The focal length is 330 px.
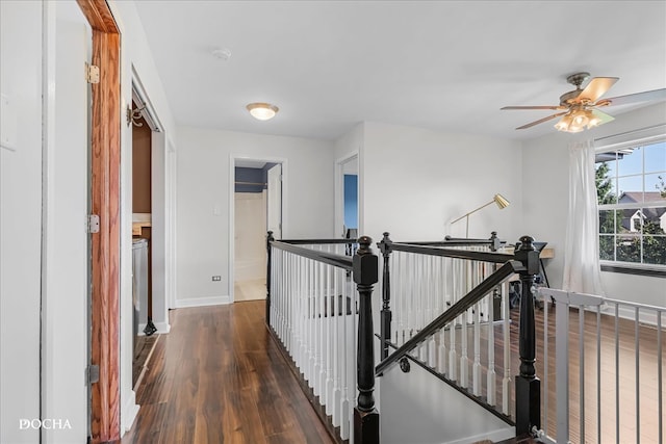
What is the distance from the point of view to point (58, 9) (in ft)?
4.50

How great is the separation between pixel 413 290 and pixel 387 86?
200cm

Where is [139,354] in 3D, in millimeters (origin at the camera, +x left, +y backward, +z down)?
(1596, -2764, 1092)

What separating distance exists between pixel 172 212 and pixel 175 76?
178 centimetres

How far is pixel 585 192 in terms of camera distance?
439 centimetres

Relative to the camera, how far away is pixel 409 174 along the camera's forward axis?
468cm

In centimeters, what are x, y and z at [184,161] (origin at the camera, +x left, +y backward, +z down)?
(200, -451, -81)

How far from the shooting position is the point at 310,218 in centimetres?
519

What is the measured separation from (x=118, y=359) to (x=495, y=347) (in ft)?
9.68

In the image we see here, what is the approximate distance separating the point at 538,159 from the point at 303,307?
4562 millimetres

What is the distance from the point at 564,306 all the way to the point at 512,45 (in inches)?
79.5

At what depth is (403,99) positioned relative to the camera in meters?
3.66

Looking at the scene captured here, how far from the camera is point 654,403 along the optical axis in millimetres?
2113

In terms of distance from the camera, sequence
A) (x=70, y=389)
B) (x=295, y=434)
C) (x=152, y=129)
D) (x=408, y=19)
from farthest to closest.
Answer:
(x=152, y=129)
(x=408, y=19)
(x=295, y=434)
(x=70, y=389)

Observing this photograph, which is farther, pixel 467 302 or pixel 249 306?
pixel 249 306

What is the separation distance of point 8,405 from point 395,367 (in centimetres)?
254

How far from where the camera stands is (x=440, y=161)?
4875 mm

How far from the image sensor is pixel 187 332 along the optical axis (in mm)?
3328

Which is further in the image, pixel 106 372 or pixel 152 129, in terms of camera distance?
pixel 152 129

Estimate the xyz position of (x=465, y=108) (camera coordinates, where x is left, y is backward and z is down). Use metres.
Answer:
(-1.55, -3.92, -1.33)

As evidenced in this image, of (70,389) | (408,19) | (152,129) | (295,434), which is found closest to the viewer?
(70,389)

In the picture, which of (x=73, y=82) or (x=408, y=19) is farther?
(x=408, y=19)

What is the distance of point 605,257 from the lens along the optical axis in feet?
14.6
